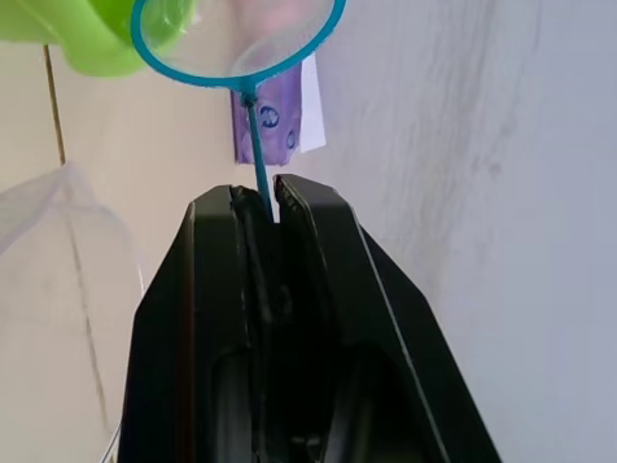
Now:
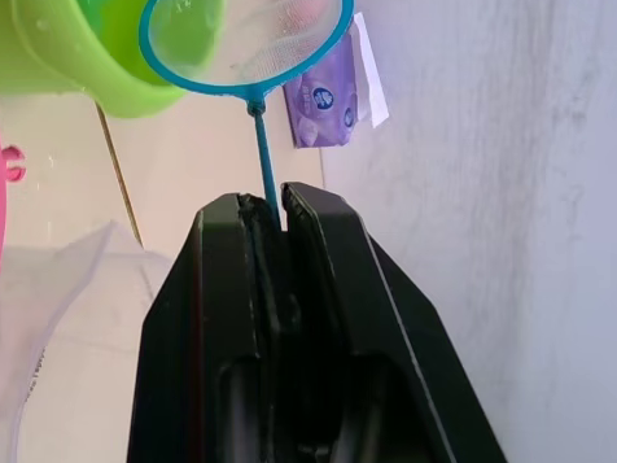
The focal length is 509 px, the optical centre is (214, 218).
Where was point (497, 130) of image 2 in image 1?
[423, 170]
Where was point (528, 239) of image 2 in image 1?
[441, 276]
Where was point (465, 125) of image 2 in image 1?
[396, 162]
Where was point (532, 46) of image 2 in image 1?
[461, 96]
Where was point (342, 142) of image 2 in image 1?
[283, 162]
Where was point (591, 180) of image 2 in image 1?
[500, 227]
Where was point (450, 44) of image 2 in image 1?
[390, 85]
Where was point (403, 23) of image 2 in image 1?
[350, 59]
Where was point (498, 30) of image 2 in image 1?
[433, 78]
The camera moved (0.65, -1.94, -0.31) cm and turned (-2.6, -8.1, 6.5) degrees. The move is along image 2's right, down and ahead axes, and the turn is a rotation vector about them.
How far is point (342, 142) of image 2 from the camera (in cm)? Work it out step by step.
Match in image 1: (283, 162)
Lens distortion: small
With the camera's turn undone = (283, 162) rotated by (2.6, 8.1, -6.5) degrees = (350, 125)
Shift in y = 125 − 142 = -17 px
Pixels from centre = 125 − 218 = -93 px
Depth = (focal length × move down − pixels from centre × move ahead) / shift = (509 × (-1.94) − (-93) × (-0.31)) / (-17) = (-987.46 − 28.83) / (-17) = -1016.29 / (-17) = 59.8 cm
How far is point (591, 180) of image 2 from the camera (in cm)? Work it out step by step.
Match in image 1: (500, 227)
Lens distortion: too large to triangulate
Depth by eye ≈ 60.6 cm
